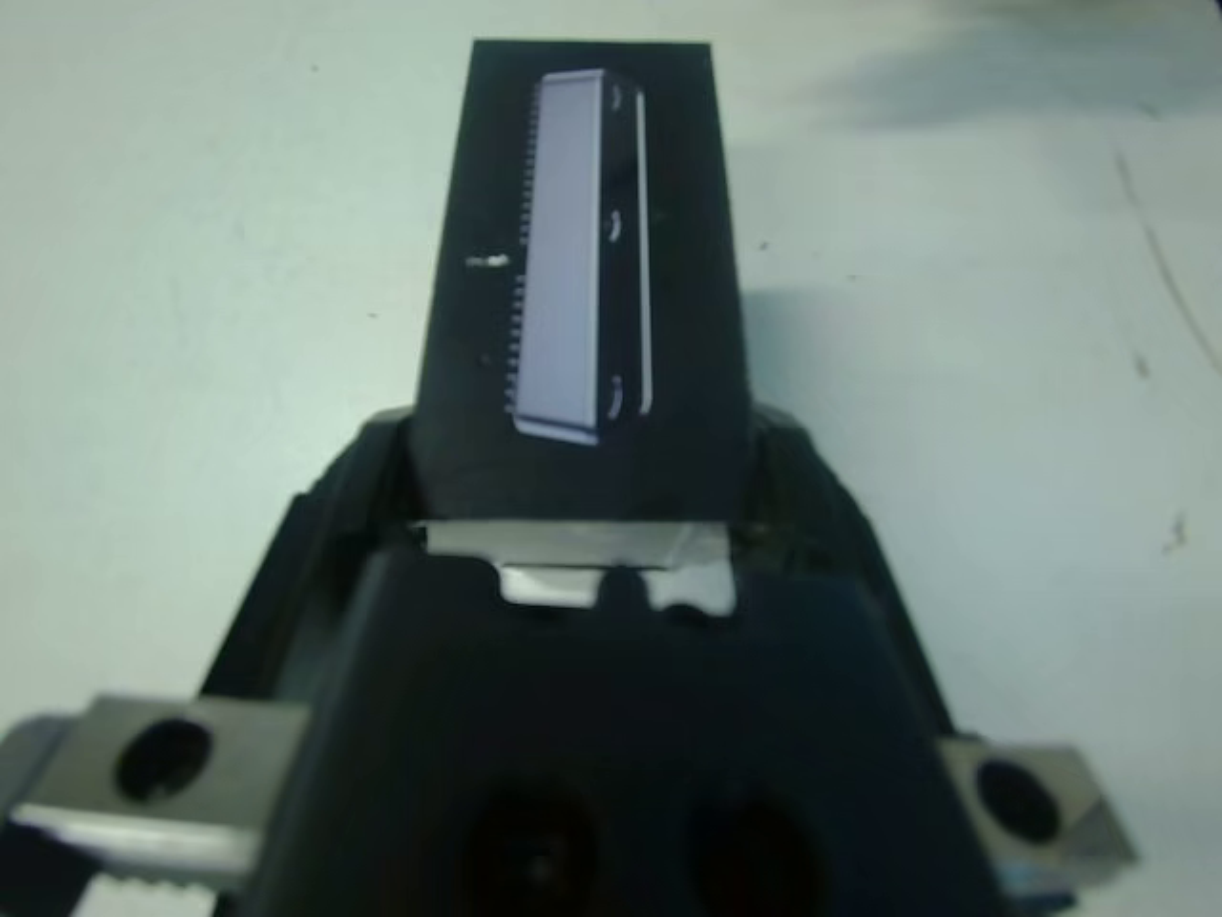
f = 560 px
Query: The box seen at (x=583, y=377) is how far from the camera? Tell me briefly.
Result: In camera coordinates, the box seen at (x=583, y=377) has a depth of 98 mm.
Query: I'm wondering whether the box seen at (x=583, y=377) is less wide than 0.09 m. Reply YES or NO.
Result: YES
